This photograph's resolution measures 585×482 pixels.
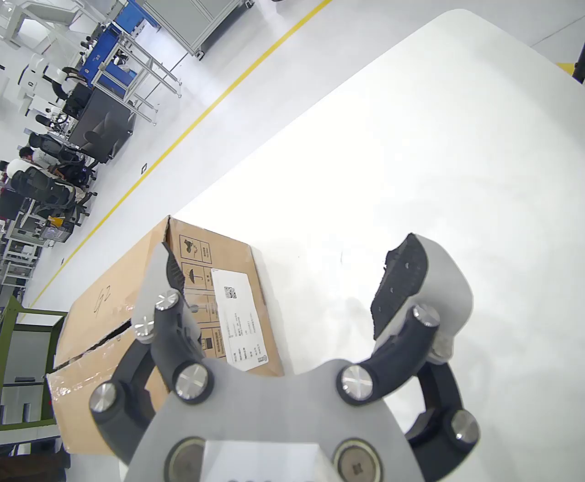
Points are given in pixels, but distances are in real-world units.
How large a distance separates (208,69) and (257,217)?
287.8cm

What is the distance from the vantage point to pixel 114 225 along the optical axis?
8.793ft

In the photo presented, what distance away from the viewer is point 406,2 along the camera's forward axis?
1.115 meters

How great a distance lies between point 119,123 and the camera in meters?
3.327

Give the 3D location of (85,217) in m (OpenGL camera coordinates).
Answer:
(-3.376, 0.257, -3.614)

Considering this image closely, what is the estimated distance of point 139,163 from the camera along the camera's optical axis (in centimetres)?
282.3

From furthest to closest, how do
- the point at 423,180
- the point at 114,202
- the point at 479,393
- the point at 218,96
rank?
the point at 114,202, the point at 218,96, the point at 423,180, the point at 479,393

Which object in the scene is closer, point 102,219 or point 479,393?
point 479,393

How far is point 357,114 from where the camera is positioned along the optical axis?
349mm

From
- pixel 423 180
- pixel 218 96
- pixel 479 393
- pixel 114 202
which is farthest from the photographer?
pixel 114 202

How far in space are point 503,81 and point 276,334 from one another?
18.20 inches

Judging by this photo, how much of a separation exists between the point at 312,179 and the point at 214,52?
3092 mm

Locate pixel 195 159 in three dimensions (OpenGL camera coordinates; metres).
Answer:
(-0.796, 0.653, -1.968)

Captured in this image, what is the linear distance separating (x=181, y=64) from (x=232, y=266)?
4.064 m

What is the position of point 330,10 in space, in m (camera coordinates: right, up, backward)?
(0.350, 1.617, -1.479)

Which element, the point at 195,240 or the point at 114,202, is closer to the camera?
the point at 195,240

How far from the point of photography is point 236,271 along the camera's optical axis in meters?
0.324

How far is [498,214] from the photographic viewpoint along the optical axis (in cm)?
21.9

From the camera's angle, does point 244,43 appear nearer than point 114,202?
Yes

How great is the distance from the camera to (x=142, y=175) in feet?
8.626

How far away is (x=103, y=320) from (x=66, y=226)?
470.7 cm

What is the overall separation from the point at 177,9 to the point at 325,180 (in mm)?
3024

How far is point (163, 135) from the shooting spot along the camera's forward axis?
261.2 cm
